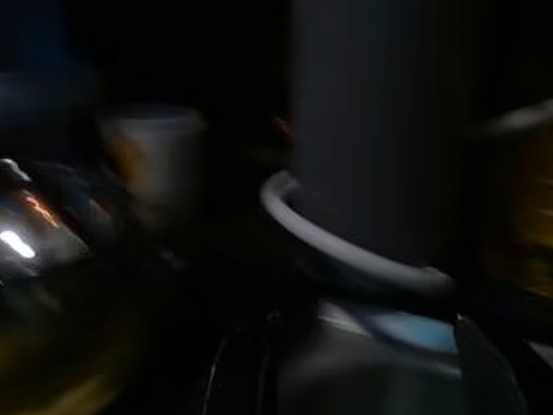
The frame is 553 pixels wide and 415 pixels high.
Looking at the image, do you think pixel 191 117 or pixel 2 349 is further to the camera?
pixel 191 117

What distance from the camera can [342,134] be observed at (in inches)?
13.90

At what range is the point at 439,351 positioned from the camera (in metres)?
0.341

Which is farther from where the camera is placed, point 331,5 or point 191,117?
point 191,117

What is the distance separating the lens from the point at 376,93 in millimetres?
339

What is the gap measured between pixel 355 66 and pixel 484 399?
273 mm

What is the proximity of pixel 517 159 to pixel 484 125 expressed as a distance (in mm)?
30

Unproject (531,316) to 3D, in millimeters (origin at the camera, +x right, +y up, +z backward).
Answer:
(153, -65, -341)

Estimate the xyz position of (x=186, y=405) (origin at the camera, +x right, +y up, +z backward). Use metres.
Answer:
(-0.012, -0.026, -0.079)

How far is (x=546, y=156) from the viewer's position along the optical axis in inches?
13.89

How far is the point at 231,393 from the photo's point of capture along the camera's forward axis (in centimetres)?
8.0

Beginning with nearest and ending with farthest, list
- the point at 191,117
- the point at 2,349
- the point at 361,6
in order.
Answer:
the point at 2,349 → the point at 361,6 → the point at 191,117

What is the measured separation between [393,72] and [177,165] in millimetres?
217

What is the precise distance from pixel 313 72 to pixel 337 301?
144 millimetres

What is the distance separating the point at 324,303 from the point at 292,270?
0.128 ft

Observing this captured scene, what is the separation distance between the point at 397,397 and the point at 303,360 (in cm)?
6.1

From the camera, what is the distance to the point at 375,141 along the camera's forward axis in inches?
13.68

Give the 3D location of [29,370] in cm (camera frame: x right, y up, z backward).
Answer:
(-10.4, -6.9, -25.4)

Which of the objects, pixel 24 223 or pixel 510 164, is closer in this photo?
pixel 24 223

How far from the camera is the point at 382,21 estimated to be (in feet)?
1.065

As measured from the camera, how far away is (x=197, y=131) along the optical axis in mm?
494

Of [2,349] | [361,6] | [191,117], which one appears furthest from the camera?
[191,117]

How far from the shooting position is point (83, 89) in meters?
0.468
